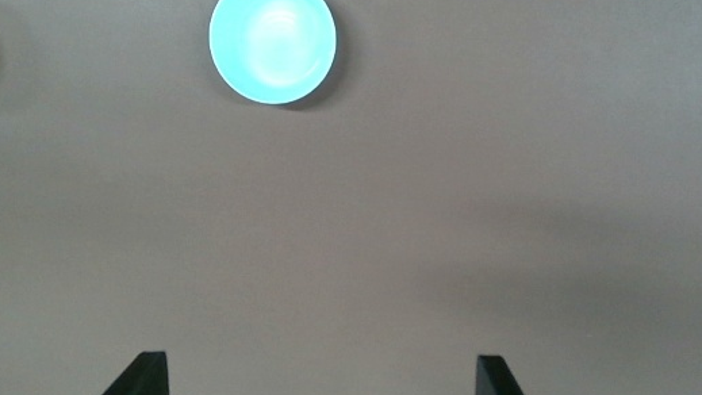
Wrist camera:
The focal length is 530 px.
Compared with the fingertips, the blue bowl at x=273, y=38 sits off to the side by 74 millimeters left.
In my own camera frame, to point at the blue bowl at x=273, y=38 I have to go up.
